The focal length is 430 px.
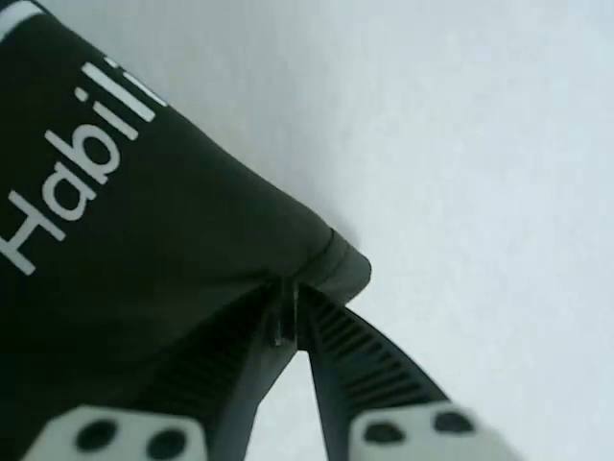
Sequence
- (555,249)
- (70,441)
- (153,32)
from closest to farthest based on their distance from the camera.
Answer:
(70,441) < (153,32) < (555,249)

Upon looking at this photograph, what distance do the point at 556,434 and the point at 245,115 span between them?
6.40 inches

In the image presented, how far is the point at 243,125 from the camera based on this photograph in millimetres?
129

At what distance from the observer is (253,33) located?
12.4 cm

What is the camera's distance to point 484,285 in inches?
5.81

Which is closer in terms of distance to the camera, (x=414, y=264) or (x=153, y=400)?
(x=153, y=400)

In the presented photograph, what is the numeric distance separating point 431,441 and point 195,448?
0.04 metres

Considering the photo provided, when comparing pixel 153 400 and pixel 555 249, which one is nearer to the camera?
pixel 153 400

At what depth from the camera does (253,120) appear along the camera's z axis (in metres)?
0.13

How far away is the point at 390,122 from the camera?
0.433ft

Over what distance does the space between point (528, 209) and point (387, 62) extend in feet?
0.22

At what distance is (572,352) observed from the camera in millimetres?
157

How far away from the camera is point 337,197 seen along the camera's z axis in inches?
5.37

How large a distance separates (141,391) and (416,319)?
0.09 m

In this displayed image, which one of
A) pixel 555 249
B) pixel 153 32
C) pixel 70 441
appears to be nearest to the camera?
pixel 70 441

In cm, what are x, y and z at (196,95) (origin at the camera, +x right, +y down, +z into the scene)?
(-3.5, -4.0, 12.7)

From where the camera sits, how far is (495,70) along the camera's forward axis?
0.13m

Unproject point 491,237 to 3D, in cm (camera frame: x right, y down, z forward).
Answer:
(5.8, 0.2, 14.4)

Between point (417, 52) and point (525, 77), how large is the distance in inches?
1.36

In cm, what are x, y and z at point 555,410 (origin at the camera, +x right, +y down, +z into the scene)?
(9.0, 6.7, 16.2)

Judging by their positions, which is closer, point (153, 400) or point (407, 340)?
point (153, 400)

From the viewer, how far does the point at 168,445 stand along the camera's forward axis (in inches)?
2.87
